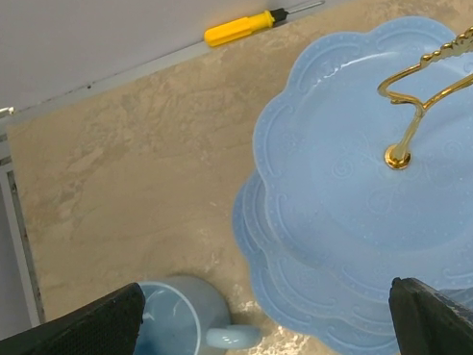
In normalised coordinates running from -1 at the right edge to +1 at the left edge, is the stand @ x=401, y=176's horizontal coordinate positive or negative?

negative

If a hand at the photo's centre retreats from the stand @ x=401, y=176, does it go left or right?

left

